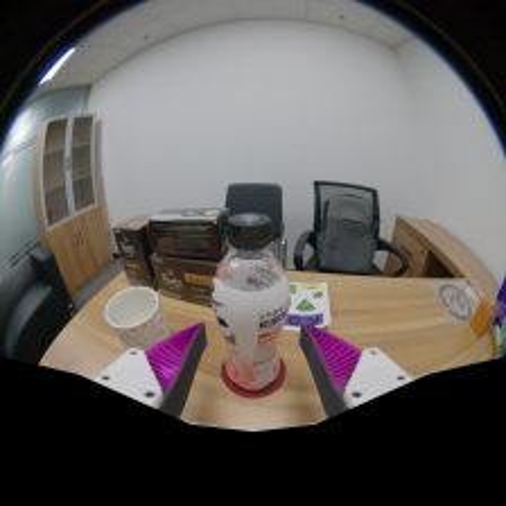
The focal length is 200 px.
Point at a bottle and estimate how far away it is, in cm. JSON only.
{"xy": [249, 285], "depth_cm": 13.4}
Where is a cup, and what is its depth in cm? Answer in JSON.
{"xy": [138, 303], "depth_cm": 27.0}
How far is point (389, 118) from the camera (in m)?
0.990
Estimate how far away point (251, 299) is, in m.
0.133
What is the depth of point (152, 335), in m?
0.218
